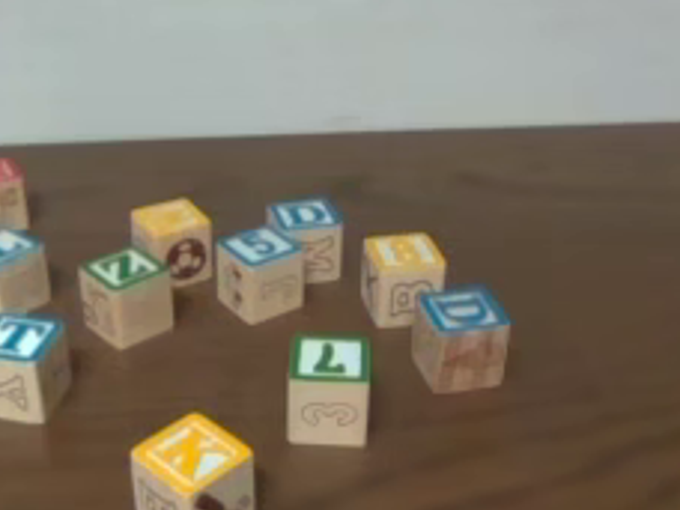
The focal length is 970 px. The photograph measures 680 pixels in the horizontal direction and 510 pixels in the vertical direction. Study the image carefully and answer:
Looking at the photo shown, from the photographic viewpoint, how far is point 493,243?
19.77 inches

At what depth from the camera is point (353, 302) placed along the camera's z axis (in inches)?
17.53

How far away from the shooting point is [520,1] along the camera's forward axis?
1.993 ft

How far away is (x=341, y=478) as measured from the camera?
34.7 cm

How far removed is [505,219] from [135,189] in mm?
205

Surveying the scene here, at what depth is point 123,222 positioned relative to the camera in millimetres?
513

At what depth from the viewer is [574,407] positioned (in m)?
0.386

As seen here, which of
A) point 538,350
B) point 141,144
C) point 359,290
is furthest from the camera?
point 141,144

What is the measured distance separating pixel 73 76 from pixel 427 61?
221 mm

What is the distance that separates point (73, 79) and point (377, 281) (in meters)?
0.270

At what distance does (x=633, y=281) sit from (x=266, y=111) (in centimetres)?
25.8

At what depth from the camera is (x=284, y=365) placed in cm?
40.3

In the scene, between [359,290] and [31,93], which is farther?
[31,93]

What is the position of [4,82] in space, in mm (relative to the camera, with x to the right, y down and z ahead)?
(-206, -106, 581)

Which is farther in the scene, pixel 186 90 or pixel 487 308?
pixel 186 90

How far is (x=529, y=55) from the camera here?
62.6 centimetres

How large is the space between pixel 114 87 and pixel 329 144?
0.138 metres

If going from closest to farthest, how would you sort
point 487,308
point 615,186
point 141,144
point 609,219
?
point 487,308, point 609,219, point 615,186, point 141,144

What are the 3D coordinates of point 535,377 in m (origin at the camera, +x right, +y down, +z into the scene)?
(0.079, 0.050, 0.403)

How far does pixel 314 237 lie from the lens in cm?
45.0

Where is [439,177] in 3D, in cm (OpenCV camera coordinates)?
(5.6, -4.4, 56.6)

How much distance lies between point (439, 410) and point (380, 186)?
0.202m

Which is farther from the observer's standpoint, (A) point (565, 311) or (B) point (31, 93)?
(B) point (31, 93)
